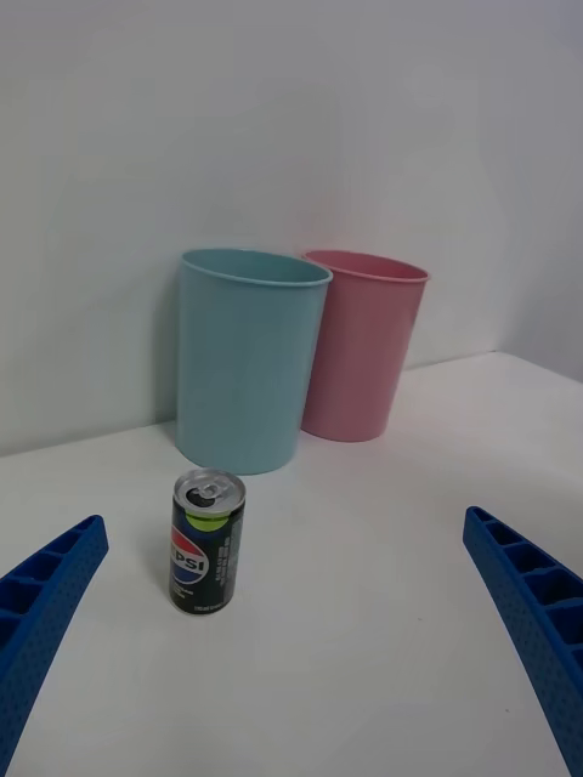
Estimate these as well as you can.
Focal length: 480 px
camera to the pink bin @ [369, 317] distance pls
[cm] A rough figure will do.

It's 57 centimeters away.

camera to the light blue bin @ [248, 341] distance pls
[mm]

It's about 475 millimeters away.

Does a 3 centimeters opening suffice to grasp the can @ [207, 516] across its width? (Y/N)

N

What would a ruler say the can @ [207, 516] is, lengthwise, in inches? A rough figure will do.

4 inches, roughly.

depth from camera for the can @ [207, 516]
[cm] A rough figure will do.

Roughly 33 centimeters.

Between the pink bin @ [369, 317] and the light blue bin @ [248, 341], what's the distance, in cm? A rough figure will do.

I get 17 centimeters.

